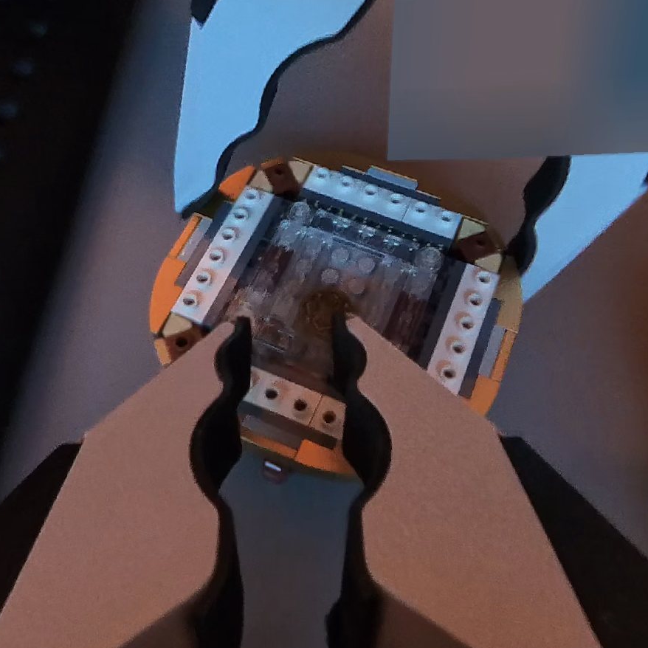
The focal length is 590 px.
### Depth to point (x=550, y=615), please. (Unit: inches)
2.6

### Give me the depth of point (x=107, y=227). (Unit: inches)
9.0

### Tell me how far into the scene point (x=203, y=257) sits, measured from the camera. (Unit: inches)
6.7

